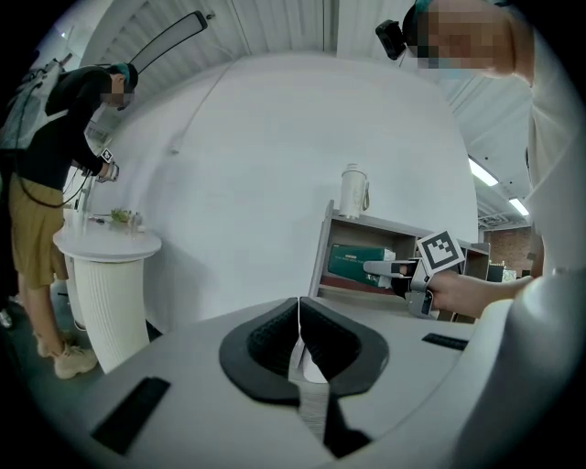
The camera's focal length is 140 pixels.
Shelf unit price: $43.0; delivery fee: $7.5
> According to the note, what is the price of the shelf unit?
The shelf unit costs $43.0.
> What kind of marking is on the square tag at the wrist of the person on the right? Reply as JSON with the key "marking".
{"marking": "black and white fiducial marker pattern"}
> Looking at this photo, is the spot at pixel (x=287, y=138) or the pack at (x=354, y=264) farther from where the picture was taken? Reply in plain English.
Between the spot at pixel (x=287, y=138) and the pack at (x=354, y=264), the greater distance from the camera belongs to the spot at pixel (x=287, y=138).
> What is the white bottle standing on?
The white bottle is standing on top of the grey shelf unit.
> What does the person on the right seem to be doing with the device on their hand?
They seem to be using the hand-worn gripper to handle a green box at the shelf.
> Distance of the spot at pixel (x=375, y=284) from camera < 0.18 m? (yes/no)
no
> From the camera, how far is the spot at pixel (x=265, y=265)? Reply in plain English.
The range from the camera to the spot at pixel (x=265, y=265) is 0.55 m.
